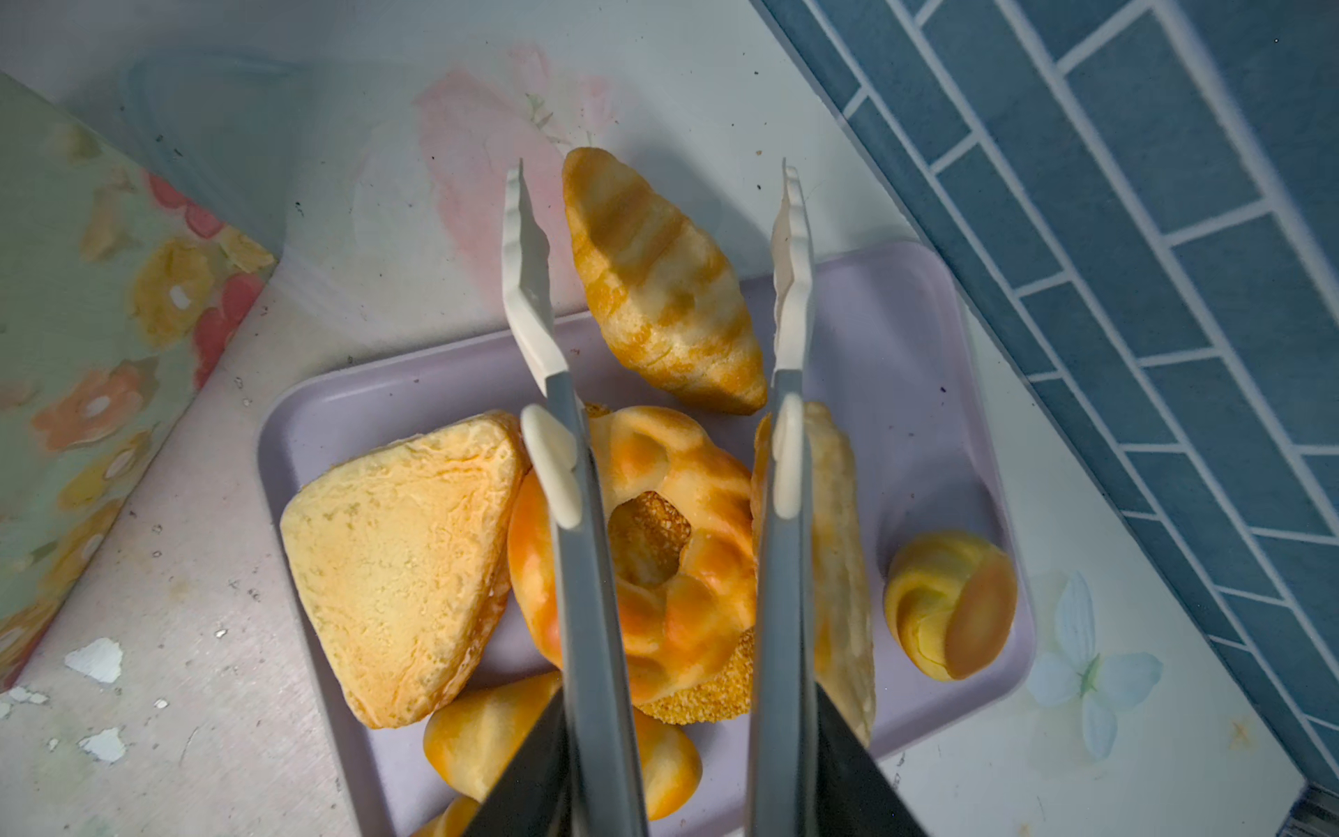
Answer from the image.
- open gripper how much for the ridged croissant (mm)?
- 66 millimeters
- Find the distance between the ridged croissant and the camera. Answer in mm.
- 205 millimeters
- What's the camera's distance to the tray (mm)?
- 287 millimeters
